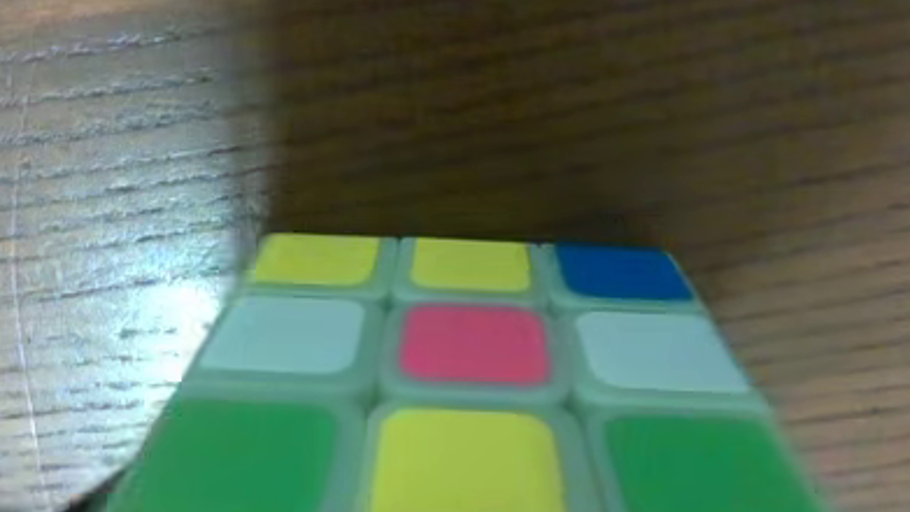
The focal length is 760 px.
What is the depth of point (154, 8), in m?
0.092
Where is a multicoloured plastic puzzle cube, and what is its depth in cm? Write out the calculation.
Location: (466, 471)
Endpoints: (143, 448), (787, 448)
Span in pixels = 787 - 143 = 644 px
Actual span ~ 5.8 cm
Distance = focal length * actual span / span in pixels = 760 * 5.8 / 644 = 6.8 cm
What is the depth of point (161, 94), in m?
0.096
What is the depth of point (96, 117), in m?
0.098
